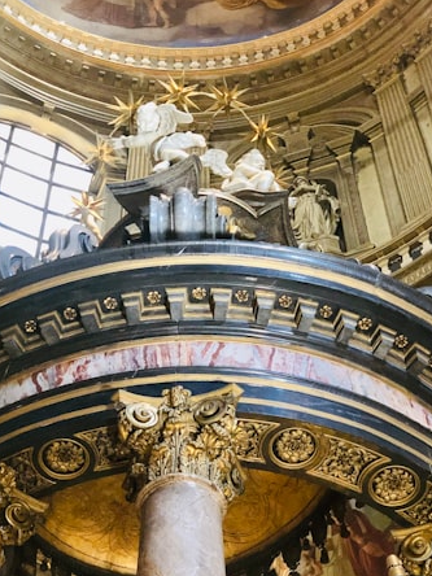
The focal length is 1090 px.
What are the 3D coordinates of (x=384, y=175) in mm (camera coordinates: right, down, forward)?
(2378, -1582, 15397)

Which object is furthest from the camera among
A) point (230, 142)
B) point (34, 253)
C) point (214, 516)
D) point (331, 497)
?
point (230, 142)

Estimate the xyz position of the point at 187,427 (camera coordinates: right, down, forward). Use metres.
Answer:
(-0.17, 0.83, 6.47)

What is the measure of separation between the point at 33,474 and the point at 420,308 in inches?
109

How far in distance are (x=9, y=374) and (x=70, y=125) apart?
10682 mm

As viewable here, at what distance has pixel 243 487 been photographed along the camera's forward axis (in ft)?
22.0

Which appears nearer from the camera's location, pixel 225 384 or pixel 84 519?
pixel 225 384

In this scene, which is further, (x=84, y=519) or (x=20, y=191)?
(x=20, y=191)

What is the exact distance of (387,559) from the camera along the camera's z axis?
10.1m

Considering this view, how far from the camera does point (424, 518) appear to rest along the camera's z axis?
6.95 m

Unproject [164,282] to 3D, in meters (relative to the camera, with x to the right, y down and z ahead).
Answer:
(-0.34, -0.04, 7.09)

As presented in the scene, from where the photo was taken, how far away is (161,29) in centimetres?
1944

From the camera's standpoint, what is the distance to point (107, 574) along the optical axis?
8292 mm

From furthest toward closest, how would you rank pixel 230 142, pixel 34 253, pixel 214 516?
pixel 230 142 > pixel 34 253 > pixel 214 516

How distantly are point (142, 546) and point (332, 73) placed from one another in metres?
12.8

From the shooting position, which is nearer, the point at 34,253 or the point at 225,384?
the point at 225,384

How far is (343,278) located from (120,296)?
1468mm

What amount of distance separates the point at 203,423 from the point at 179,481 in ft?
1.45

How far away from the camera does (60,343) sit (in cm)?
714

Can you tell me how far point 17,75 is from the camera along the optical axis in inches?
674

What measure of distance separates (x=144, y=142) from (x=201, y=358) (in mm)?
3887

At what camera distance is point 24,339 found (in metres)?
7.16

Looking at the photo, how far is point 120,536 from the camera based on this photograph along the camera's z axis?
826 cm
